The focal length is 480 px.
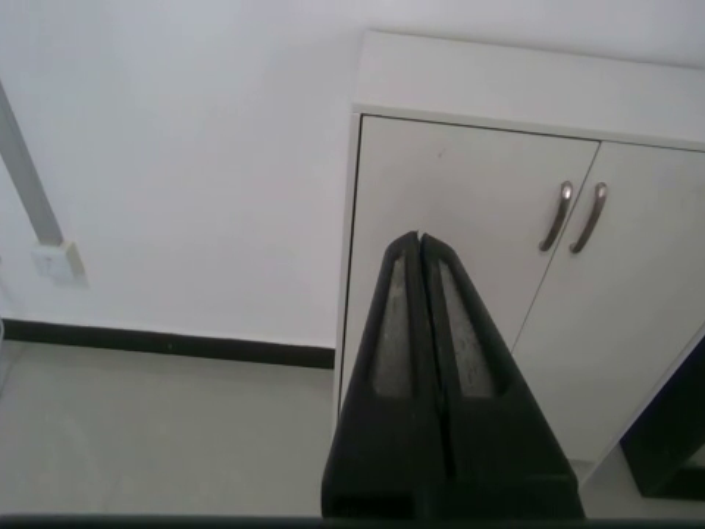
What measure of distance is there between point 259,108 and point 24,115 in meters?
0.366

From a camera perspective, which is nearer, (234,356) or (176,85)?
(176,85)

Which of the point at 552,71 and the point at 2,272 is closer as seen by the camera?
the point at 552,71

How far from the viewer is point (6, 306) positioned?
41.17 inches

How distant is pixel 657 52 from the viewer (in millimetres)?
645

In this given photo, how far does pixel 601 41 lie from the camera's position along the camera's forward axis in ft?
2.107

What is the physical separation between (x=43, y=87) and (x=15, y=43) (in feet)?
0.202

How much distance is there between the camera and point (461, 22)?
2.103 feet

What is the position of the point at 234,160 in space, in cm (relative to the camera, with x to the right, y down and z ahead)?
(-19.0, -16.7, 79.0)

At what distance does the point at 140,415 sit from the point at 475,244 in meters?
0.804

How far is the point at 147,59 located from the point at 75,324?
0.629 meters

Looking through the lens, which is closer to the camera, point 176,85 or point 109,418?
point 176,85

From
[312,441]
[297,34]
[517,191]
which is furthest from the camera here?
[312,441]

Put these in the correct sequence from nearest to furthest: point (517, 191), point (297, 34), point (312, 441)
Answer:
point (517, 191)
point (297, 34)
point (312, 441)

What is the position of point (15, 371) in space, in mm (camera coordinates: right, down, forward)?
(-715, 227, 1057)

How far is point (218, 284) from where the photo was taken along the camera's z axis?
37.96 inches

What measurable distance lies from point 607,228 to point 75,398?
3.407ft

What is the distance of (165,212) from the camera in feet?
2.828

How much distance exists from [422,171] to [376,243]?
3.87 inches

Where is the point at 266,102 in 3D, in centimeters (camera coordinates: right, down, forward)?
(-12.7, -24.2, 72.7)

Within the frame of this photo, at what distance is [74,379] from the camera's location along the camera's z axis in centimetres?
104.7

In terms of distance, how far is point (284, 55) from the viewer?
2.242 ft

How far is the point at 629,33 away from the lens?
24.88 inches
